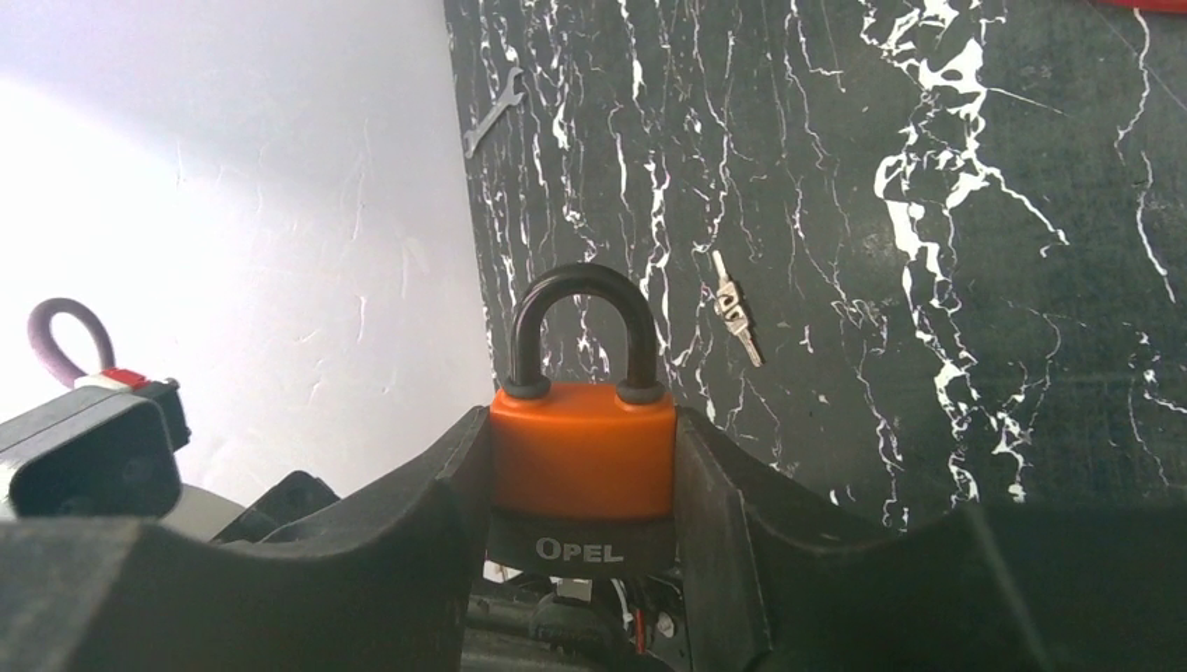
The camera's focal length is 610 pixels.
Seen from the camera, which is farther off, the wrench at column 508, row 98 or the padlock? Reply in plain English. That's the wrench.
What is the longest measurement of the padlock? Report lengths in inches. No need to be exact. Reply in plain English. It measures roughly 3 inches.
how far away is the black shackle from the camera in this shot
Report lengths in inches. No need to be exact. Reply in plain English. It's about 5 inches away.
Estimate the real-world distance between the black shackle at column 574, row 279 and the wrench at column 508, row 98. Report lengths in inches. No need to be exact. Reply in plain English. That's roughly 23 inches.
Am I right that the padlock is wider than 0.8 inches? yes
